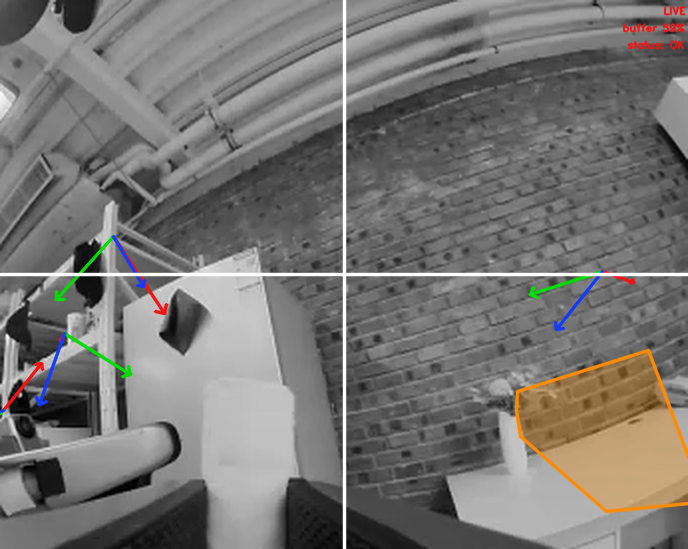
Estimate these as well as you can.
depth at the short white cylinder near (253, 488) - 8.6 cm
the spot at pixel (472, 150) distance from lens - 150.1 cm
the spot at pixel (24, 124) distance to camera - 118.6 cm
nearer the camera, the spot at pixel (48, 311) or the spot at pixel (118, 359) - The spot at pixel (118, 359)
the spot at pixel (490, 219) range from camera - 134.7 cm
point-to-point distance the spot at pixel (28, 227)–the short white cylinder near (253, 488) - 268.8 cm
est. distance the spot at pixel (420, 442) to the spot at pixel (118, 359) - 116.2 cm
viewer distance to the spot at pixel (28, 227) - 148.5 cm
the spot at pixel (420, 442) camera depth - 106.1 cm
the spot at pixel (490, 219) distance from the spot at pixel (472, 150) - 39.2 cm
